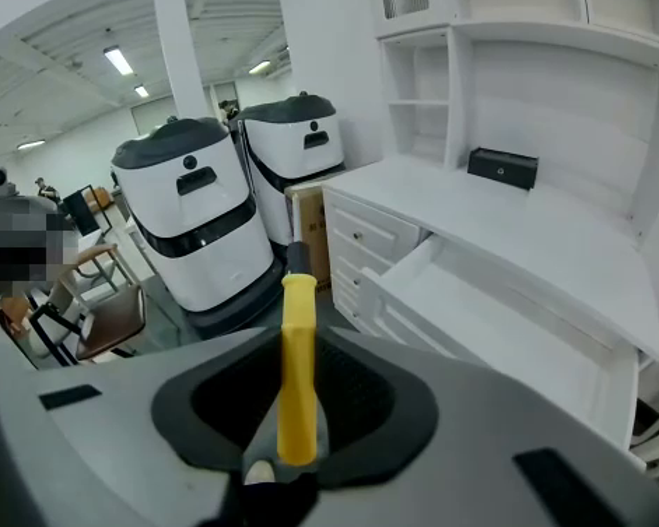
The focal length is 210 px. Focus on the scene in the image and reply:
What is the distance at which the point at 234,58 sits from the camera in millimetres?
2723

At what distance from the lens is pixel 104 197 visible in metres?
2.632

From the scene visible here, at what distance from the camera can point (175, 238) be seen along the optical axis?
2.282 feet

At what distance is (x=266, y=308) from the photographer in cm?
121.4

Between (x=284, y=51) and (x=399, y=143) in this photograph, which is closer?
(x=399, y=143)

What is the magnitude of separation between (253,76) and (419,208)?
5.038 metres

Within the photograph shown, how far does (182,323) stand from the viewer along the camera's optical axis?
114.3cm

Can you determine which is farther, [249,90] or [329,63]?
[249,90]

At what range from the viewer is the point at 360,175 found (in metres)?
0.720

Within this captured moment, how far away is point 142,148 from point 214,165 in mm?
280

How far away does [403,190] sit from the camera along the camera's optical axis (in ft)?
1.965

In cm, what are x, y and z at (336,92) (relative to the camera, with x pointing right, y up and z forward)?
(7.4, 106.7, 108.1)

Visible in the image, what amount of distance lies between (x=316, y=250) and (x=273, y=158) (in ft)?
1.706

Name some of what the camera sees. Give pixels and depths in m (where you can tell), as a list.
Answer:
- open drawer (509,325)
- screwdriver (297,396): 0.108 m

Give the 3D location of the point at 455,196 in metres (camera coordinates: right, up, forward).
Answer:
(0.364, 0.180, 0.549)

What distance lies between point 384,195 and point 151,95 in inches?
205.93

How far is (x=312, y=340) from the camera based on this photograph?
110 millimetres

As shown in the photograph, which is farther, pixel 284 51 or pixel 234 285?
pixel 284 51
